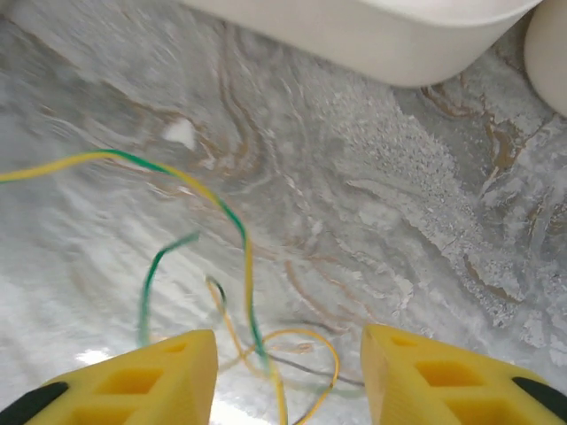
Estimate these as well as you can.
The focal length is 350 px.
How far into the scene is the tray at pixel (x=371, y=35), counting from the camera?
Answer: Approximately 0.164 m.
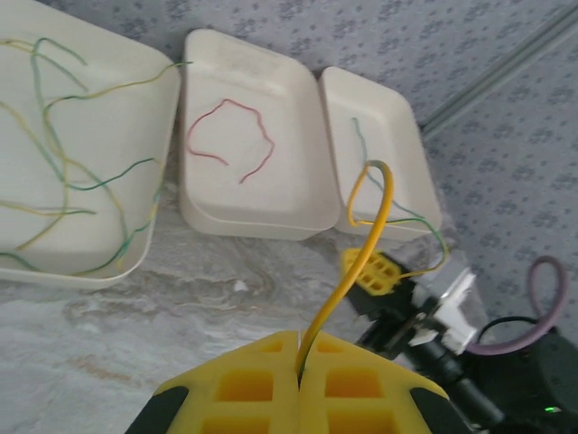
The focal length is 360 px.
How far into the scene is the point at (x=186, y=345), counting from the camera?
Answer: Approximately 0.464 m.
